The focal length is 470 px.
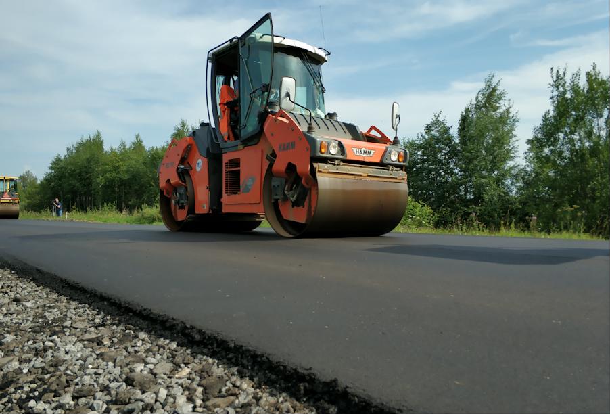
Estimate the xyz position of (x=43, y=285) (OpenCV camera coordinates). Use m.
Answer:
(-2.04, 0.61, 3.66)

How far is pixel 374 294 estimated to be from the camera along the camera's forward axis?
2754 mm

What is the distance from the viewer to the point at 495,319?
87.2 inches

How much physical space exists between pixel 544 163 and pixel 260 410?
34.4m

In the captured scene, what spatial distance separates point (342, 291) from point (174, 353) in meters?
1.20

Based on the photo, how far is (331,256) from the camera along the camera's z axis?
173 inches

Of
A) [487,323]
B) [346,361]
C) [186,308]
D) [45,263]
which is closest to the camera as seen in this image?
[346,361]

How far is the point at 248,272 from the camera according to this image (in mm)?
3650

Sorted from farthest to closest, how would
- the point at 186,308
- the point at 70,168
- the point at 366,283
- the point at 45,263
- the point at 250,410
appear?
the point at 70,168 → the point at 45,263 → the point at 366,283 → the point at 186,308 → the point at 250,410

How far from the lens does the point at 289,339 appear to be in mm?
1985

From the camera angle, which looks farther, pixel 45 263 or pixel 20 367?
pixel 45 263

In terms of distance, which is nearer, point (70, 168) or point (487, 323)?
point (487, 323)

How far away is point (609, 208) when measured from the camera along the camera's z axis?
26672mm

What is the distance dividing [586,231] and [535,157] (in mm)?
17858

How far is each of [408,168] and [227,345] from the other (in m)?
33.0

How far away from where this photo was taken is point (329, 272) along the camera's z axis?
3508mm

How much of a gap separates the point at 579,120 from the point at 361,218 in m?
31.8

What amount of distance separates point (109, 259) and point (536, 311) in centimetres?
388

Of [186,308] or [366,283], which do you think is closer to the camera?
[186,308]

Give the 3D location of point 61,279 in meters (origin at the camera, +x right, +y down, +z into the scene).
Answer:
(-1.92, 0.57, 3.70)

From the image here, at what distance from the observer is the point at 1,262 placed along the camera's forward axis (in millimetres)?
4953

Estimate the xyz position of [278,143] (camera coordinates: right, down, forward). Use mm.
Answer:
(-364, -885, 6547)

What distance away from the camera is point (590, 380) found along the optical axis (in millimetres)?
1523
